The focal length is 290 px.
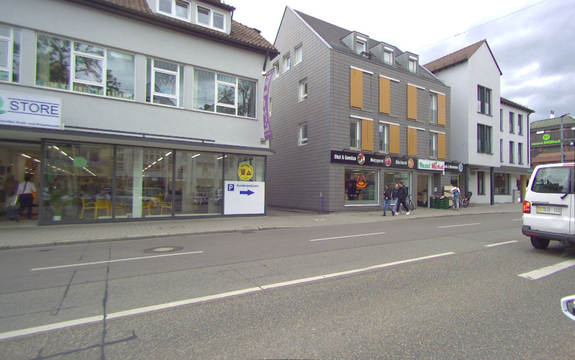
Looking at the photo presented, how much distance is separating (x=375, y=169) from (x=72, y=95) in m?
15.9

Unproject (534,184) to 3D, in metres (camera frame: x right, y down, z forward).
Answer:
(5.72, 0.06, 6.88)

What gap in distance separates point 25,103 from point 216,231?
23.4 feet

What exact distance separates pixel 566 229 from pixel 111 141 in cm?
1390

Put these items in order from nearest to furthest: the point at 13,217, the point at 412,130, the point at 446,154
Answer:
the point at 13,217 < the point at 412,130 < the point at 446,154

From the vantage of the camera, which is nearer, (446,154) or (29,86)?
(29,86)

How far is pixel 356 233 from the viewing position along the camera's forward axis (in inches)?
359

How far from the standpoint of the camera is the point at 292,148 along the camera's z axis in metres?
19.8

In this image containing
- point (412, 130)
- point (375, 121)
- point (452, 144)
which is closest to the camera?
point (375, 121)

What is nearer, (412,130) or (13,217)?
(13,217)

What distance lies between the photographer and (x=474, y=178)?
2958cm

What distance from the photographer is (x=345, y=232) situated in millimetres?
9292

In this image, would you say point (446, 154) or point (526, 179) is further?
point (446, 154)

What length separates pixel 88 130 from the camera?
10.1 metres

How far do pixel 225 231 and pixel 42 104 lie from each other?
707 cm

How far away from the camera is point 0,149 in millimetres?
13989

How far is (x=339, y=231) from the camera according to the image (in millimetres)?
9507

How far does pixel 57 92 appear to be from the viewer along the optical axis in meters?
10.5

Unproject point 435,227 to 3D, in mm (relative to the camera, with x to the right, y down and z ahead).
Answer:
(5149, 1533, 10386)

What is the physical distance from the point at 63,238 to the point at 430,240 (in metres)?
9.76

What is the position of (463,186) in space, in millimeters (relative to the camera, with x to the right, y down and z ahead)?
(14400, 353, 24477)

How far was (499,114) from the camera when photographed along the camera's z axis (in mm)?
32289

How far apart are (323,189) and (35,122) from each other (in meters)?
12.7
